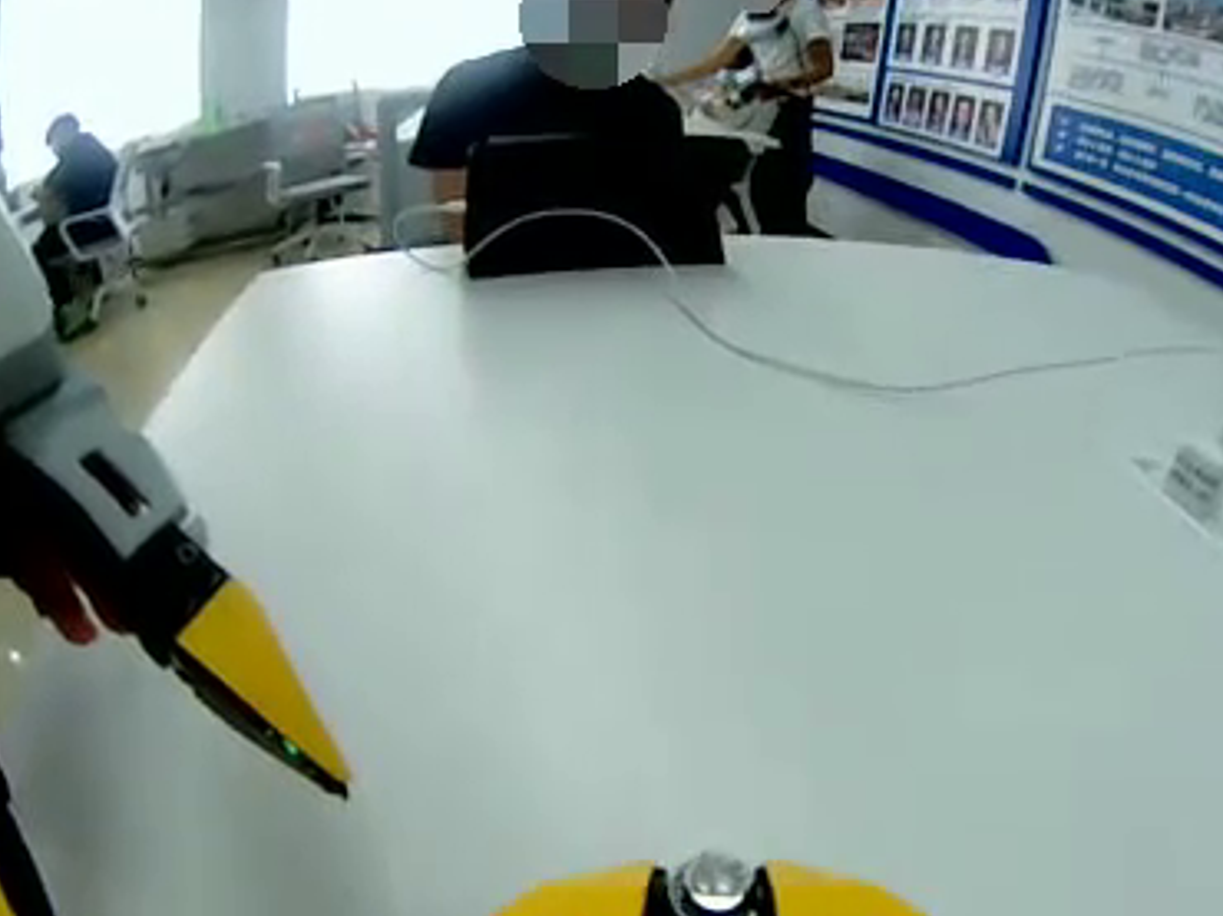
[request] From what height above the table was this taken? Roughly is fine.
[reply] approx. 168 millimeters
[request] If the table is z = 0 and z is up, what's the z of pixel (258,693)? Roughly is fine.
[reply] approx. 71 millimeters
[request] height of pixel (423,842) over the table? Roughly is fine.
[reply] approx. 0 millimeters
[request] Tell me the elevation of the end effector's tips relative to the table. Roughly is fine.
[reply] approx. 43 millimeters
